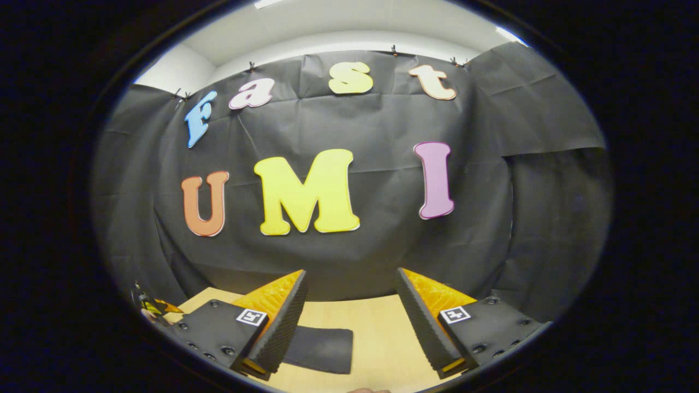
> If I'm looking through this camera, how far away is the surface at (421, 80)? No need to be exact. Spell it out.
sixty-six centimetres
> How much distance separates the camera from the surface at (268, 181)? No need to be exact. Spell it out.
sixty centimetres
> How far does the camera sit from the surface at (276, 204)? No need to be exact. Spell it out.
sixty centimetres
> Can you measure the surface at (268, 203) to the surface at (254, 269)? No need to be exact. Spell it out.
thirty-three centimetres
> How far does the surface at (328, 273) sit from the surface at (475, 184)? No need to be exact. Spell it out.
seventy-eight centimetres
> Distance from the surface at (421, 80) to the surface at (268, 181)? No need to be exact. Spell it out.
ninety-four centimetres
> Is the gap between the camera and the surface at (254, 269) smaller than 100 centimetres?
yes
> Camera distance of the surface at (328, 273)? No need to be exact. Spell it out.
sixty-two centimetres
